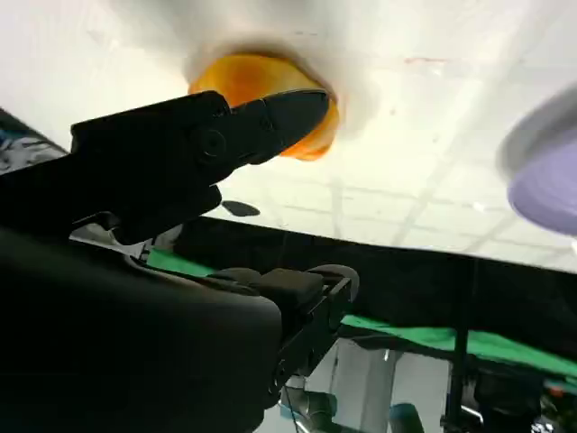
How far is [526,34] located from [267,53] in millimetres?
126

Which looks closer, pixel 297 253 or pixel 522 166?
pixel 522 166

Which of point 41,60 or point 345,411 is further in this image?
point 345,411

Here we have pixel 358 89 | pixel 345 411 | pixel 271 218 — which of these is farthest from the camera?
pixel 345 411

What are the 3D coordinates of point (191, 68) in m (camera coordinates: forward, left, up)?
(0.230, 0.063, 0.099)

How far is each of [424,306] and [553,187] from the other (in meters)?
0.583

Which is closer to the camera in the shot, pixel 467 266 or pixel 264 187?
pixel 264 187

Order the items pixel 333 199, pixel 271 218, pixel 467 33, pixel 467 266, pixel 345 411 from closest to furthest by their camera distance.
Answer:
pixel 467 33, pixel 333 199, pixel 271 218, pixel 467 266, pixel 345 411

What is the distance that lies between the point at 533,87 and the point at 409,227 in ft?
0.842

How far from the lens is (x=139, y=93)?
0.895 ft

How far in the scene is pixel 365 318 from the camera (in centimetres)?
78.3

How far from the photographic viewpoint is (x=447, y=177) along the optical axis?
29.3 centimetres

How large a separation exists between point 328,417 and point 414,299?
54.5 cm

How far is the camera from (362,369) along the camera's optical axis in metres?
1.605

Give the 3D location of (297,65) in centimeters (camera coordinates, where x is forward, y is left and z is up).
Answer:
(20.5, -0.5, 9.0)

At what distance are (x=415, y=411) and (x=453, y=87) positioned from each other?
1322mm

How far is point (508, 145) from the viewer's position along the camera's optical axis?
0.234 metres

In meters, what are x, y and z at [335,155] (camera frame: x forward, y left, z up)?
(0.299, -0.040, 0.054)

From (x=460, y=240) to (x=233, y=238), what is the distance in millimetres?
588

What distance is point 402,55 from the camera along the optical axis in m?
0.181

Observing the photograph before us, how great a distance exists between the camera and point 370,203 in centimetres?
38.3

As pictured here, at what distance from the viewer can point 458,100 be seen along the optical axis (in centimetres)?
20.4

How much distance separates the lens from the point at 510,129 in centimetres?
21.8
